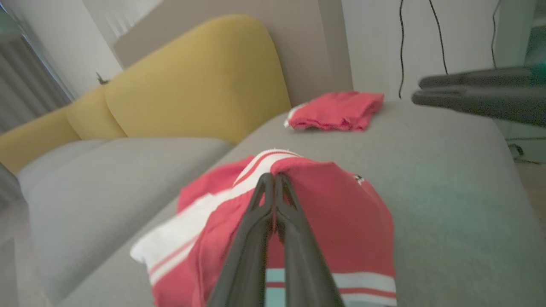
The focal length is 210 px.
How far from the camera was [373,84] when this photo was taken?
94.0cm

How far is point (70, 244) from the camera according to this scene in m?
0.42

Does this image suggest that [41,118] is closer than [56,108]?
Yes

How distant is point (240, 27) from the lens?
667 mm

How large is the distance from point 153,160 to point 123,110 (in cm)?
79.0

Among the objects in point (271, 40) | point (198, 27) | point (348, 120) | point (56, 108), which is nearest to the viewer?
point (348, 120)

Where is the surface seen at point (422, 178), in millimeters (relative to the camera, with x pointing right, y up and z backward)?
(185, -20, -255)

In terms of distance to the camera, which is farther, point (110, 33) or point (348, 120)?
point (110, 33)

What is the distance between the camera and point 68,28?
5.220ft

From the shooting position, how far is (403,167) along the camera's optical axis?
0.909 ft

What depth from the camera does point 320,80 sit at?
0.82m

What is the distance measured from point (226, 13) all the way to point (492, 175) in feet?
3.25

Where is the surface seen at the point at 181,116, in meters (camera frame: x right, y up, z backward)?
(-0.388, 0.198, -0.881)

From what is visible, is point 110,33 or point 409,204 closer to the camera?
point 409,204

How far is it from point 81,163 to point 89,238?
72.5 centimetres

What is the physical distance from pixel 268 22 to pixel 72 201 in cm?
88.9

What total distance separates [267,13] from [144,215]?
79.2cm

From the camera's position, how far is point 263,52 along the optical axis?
0.73 m

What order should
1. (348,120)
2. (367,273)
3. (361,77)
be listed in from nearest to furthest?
(367,273)
(348,120)
(361,77)

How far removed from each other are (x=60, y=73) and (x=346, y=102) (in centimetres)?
332.0

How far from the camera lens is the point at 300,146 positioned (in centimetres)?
39.4

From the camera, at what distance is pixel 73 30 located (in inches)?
61.67

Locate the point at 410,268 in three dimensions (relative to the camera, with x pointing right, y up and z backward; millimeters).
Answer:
(119, -92, -175)
